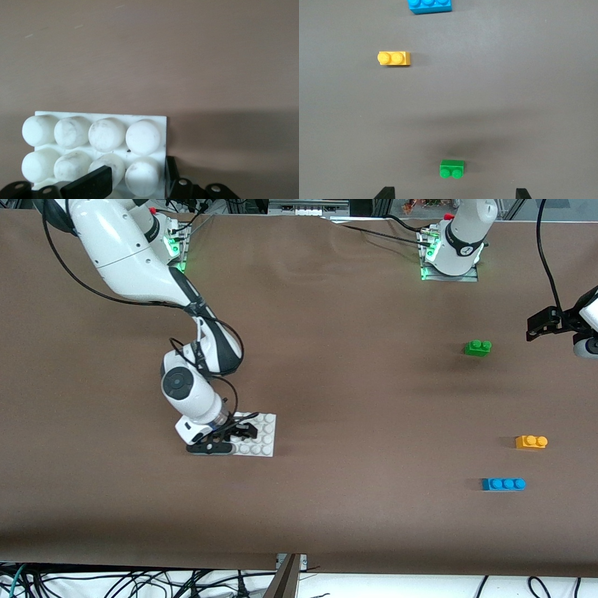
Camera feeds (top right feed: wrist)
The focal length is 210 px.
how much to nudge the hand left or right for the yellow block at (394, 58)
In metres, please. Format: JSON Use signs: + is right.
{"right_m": -0.162}
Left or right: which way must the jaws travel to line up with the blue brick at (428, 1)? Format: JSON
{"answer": "left"}
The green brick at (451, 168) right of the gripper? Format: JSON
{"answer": false}
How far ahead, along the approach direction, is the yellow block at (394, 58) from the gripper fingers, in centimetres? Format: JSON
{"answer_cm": 32.0}
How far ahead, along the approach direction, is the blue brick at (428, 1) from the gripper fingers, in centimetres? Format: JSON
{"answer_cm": 29.8}
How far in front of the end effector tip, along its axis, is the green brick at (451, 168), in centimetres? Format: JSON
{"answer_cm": 36.4}
